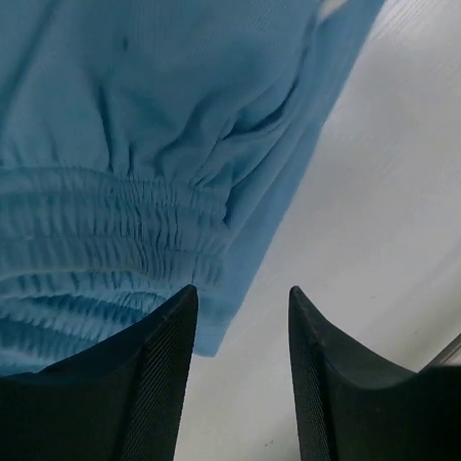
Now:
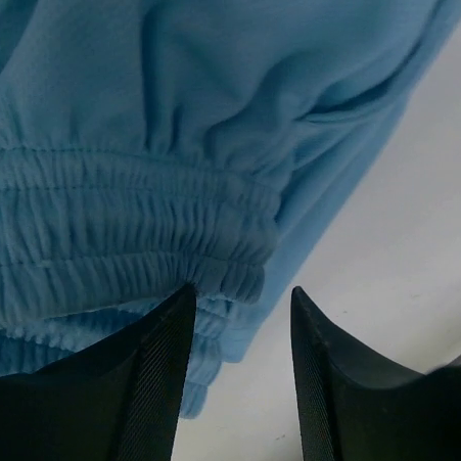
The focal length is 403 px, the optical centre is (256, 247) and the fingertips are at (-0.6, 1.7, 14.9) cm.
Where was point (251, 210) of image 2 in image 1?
[202, 212]
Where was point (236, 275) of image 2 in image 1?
[202, 265]
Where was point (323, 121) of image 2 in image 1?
[243, 139]
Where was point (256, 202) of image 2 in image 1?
[204, 206]
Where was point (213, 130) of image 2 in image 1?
[159, 153]
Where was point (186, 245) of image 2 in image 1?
[156, 241]
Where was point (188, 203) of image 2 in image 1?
[150, 209]
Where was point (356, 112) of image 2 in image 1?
[265, 131]
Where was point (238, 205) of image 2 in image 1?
[191, 209]
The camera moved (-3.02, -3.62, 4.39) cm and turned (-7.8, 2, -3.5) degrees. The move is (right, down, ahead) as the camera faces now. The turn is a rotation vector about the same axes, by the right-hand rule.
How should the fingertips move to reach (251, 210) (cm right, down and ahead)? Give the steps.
Same point in image 1: (202, 212)
Lens distortion: small
With the camera's turn undone = (202, 212) rotated by (7.8, -2, 3.5) degrees = (190, 152)
Disparity in x = 190 - 251 = -61 px
Pixels from centre = 190 - 256 = -66 px
Depth = (focal length × move right - pixels from centre × move ahead) / disparity = (403 × (-3.02) - (-66) × 4.39) / (-61) = (-1217.06 - (-289.74)) / (-61) = -927.32 / (-61) = 15.2 cm
Right of the camera = (x - centre x) × depth / focal length = (251 - 256) × 15.2 / 403 = -0.2 cm
Down from the camera = (y - centre y) × depth / focal length = (210 - 247) × 15.2 / 403 = -1.4 cm
Offset = (right, down, depth) - fingertips = (-0.2, -1.4, 15.2) - (-0.6, 1.7, 14.9) = (0.4, -3.1, 0.3) cm
Between the fingers? no
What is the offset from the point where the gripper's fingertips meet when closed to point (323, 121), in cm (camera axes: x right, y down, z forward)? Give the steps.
Same point in image 1: (243, 139)
Lens distortion: small
With the camera's turn undone = (243, 139) rotated by (7.8, -2, 3.5) degrees = (237, 76)
Disparity in x = 237 - 323 = -86 px
Pixels from centre = 237 - 256 = -19 px
Depth = (focal length × move right - pixels from centre × move ahead) / disparity = (403 × (-3.02) - (-19) × 4.39) / (-86) = (-1217.06 - (-83.41)) / (-86) = -1133.65 / (-86) = 13.2 cm
Right of the camera = (x - centre x) × depth / focal length = (323 - 256) × 13.2 / 403 = 2.2 cm
Down from the camera = (y - centre y) × depth / focal length = (121 - 247) × 13.2 / 403 = -4.1 cm
Offset = (right, down, depth) - fingertips = (2.2, -4.1, 13.2) - (-0.6, 1.7, 14.9) = (2.8, -5.8, -1.7) cm
Between the fingers? no
